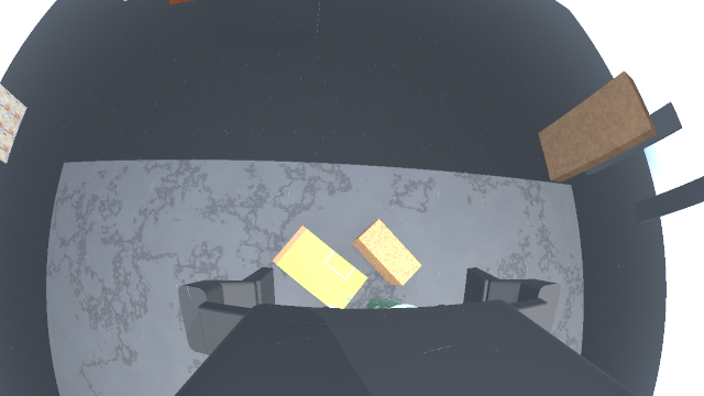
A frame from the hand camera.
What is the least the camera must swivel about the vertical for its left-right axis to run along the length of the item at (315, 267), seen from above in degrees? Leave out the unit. 38
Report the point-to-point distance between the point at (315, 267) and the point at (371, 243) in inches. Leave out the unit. 4
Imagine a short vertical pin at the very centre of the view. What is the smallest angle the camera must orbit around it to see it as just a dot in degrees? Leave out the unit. 19
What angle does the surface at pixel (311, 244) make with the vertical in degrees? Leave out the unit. 90
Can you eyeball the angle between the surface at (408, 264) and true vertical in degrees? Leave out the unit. 90
